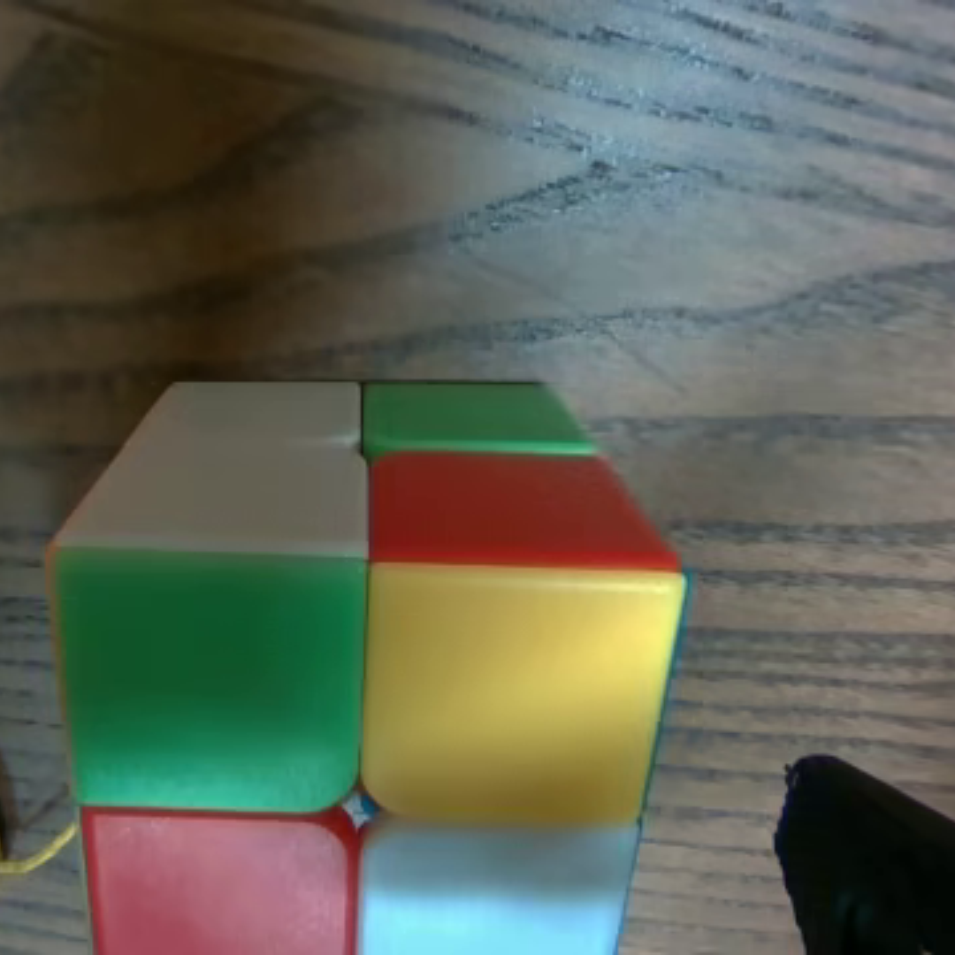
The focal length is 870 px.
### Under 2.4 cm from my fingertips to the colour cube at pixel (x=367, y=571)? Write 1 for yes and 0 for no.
0

